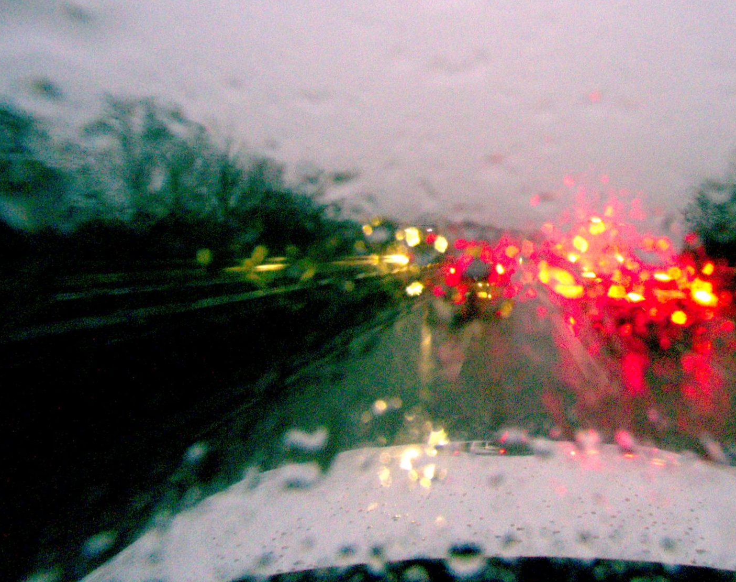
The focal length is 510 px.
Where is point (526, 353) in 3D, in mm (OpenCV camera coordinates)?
(2289, 907, 7115)

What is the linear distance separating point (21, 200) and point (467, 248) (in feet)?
142

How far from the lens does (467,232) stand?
36.0ft

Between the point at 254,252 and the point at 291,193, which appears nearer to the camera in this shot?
the point at 254,252

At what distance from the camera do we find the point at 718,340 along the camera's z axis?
755cm

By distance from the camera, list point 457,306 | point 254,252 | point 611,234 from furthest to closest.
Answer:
point 254,252
point 611,234
point 457,306

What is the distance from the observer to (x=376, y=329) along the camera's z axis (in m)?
10.2

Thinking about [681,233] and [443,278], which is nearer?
[681,233]

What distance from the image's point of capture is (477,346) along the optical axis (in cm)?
1097

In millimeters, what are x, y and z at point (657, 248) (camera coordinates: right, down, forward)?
(5015, -698, 7952)

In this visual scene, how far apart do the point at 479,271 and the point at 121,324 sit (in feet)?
22.3

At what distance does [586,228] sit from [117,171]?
1517 inches

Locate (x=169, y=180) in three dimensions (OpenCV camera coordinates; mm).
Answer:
(-15561, -9081, 45987)

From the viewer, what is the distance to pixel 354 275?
43.0 ft

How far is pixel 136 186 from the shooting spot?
1769 inches

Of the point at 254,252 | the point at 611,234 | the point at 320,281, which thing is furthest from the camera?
the point at 254,252

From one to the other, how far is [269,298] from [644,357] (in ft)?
21.8

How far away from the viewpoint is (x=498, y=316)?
1083cm

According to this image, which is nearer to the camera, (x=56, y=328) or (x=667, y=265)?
(x=56, y=328)

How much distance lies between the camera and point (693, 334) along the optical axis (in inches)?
304

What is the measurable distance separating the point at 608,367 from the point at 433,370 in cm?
226

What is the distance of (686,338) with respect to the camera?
773 centimetres

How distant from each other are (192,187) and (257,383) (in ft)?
142
